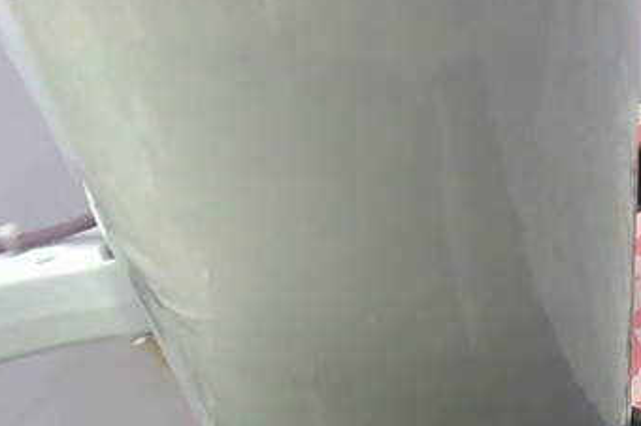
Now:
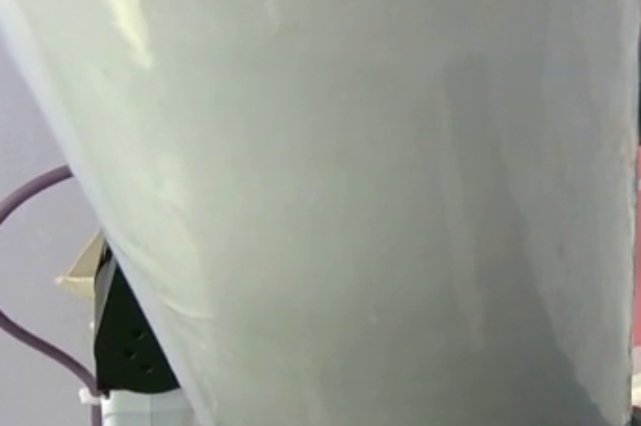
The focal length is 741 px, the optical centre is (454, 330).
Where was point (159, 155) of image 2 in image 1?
moved
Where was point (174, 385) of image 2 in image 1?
hidden
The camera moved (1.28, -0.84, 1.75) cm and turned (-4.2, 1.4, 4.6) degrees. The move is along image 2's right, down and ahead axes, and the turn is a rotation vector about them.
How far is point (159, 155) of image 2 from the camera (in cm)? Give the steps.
Match in image 1: it moved, so can't triangulate
Estimated depth ≈ 6.4 cm
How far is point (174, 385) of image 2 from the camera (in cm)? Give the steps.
Match in image 1: hidden, so can't triangulate
Estimated depth ≈ 43.7 cm
